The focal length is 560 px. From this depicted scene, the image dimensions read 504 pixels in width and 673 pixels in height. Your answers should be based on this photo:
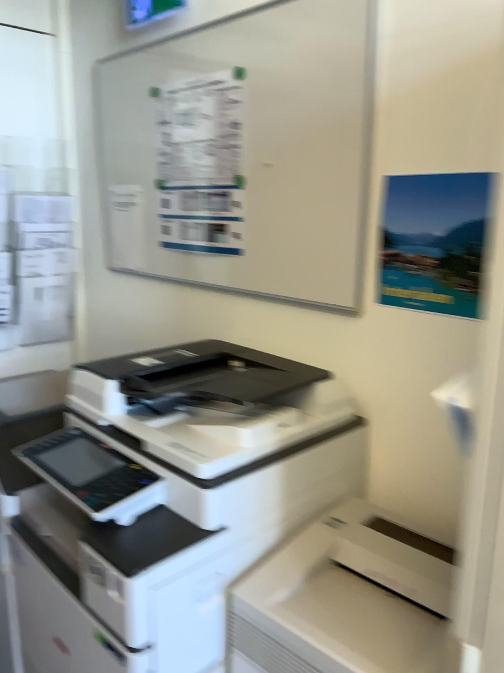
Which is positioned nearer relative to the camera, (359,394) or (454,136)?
(454,136)

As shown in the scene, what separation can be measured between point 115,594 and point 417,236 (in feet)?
3.06

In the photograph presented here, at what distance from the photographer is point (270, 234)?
61.2 inches

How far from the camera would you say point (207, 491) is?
1111mm

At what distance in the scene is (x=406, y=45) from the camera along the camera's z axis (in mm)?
1166

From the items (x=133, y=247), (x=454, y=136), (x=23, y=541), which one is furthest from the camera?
(x=133, y=247)

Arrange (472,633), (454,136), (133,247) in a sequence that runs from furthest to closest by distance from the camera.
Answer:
(133,247) → (454,136) → (472,633)

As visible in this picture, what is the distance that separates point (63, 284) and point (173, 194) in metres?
0.77

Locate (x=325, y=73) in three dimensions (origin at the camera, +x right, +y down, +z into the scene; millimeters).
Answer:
(181, -621, 1369)

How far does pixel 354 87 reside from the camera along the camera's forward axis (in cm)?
132

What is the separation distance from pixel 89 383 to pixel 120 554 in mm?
637

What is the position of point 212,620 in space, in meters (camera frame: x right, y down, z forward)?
(-0.07, 0.56, 1.08)

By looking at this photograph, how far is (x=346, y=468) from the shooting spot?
4.38ft

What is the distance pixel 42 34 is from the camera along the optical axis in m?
2.14

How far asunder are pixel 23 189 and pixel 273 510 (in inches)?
66.2

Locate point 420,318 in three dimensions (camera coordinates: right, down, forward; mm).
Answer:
(388, -25, 1291)

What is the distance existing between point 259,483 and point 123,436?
31cm

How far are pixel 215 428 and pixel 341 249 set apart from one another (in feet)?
1.76

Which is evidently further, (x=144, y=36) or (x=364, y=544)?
(x=144, y=36)

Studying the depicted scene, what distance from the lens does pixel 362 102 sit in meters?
1.28

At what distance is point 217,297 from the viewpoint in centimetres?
178

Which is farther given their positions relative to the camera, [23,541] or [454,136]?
[23,541]

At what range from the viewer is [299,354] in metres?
1.56
